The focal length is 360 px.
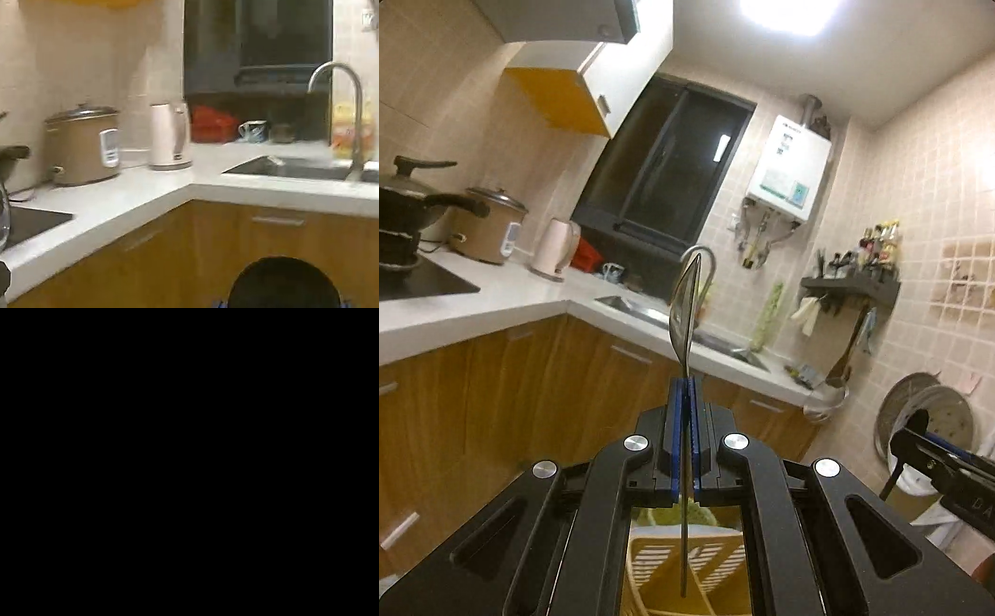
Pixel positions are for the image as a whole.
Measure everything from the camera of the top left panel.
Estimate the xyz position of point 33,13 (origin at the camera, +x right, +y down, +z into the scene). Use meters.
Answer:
(-0.603, -0.535, 1.178)

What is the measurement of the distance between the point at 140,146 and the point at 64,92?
418mm

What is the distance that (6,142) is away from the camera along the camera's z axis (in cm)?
113.1

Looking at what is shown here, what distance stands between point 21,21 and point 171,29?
0.704m

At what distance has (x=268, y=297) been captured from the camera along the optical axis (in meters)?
0.112

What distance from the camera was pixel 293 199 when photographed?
2.947 feet

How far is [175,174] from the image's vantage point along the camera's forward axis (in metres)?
1.185

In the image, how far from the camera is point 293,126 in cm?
151.3

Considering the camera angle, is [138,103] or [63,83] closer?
[63,83]

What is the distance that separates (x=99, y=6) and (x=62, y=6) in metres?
0.204

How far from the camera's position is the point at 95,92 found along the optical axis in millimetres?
1491

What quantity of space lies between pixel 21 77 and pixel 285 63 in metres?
1.072

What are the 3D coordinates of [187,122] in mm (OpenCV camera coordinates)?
(-9, -115, 1288)

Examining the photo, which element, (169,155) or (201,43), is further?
(201,43)

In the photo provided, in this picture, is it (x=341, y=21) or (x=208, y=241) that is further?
(x=341, y=21)

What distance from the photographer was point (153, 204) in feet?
2.932

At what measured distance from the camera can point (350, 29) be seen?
50.79 inches

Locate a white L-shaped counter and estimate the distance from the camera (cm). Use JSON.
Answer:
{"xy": [228, 192], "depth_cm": 99.3}

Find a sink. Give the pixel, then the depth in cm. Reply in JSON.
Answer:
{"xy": [333, 168], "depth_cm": 119.8}
